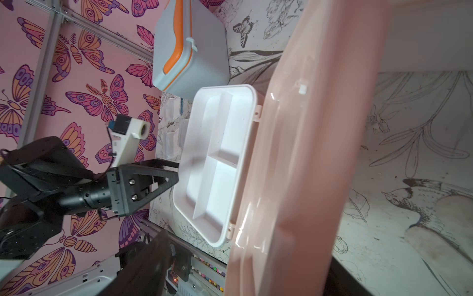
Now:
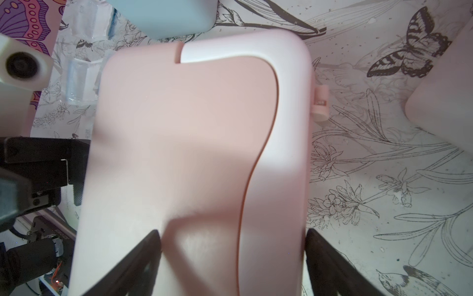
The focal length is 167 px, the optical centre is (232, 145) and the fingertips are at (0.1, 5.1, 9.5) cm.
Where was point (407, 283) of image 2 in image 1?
[412, 194]
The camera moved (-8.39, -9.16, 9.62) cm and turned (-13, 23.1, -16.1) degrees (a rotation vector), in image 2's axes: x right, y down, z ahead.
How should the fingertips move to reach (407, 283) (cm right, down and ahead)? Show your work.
Match in image 1: (412, 194)
Lens distortion: small
With the camera's turn undone = (412, 194) rotated by (13, -23.1, 16.1) degrees = (293, 174)
Disparity in x = 293 - 407 = -114 px
Pixels from centre = 293 - 232 = 61 px
Depth = (focal length × move right - pixels from centre × move ahead) / disparity = (167 × (-8.39) - 61 × 9.62) / (-114) = (-1401.13 - 586.82) / (-114) = -1987.95 / (-114) = 17.4 cm
Right of the camera ≈ 18.4 cm
Down from the camera ≈ 13.5 cm
From the fingertips = (right, down, depth) - fingertips = (18.4, 13.5, 17.4) - (0.1, 5.1, 9.5) = (18.3, 8.4, 7.9) cm
If I closed now, would that point be between the fingertips? no
